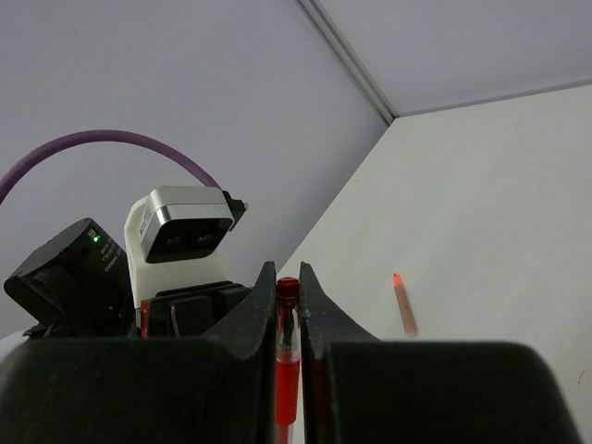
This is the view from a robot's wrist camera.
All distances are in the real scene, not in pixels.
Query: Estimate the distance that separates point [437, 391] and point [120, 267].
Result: 0.250 meters
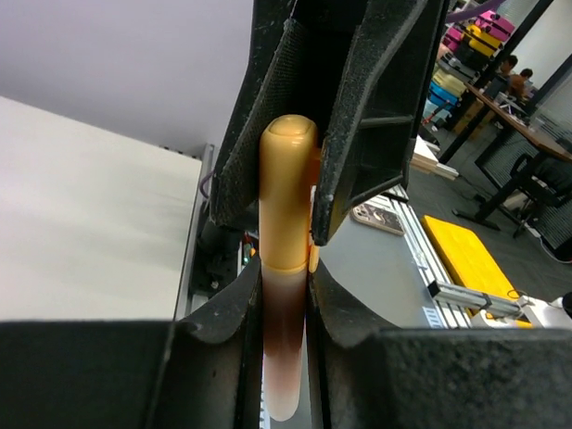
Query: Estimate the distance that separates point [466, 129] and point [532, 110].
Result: 0.909 meters
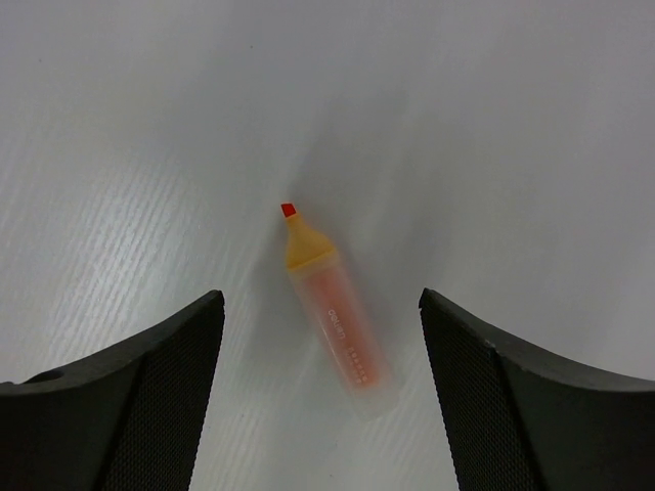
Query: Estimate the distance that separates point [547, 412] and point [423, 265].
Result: 0.125 meters
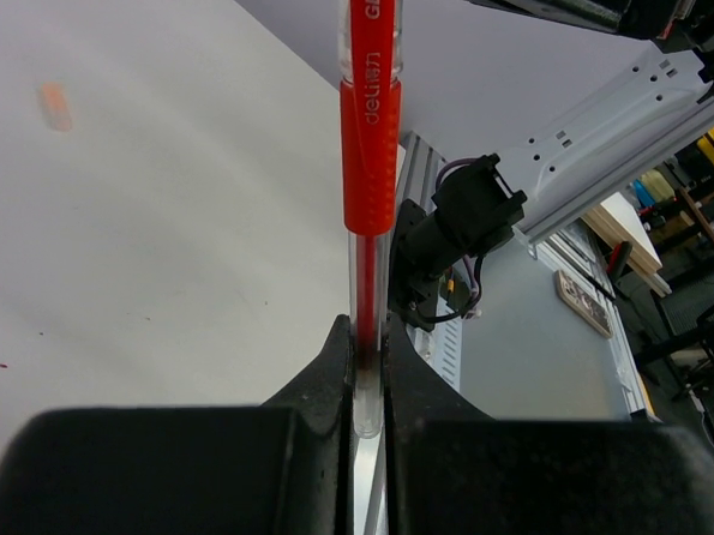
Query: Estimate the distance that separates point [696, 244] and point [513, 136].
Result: 4.253 meters
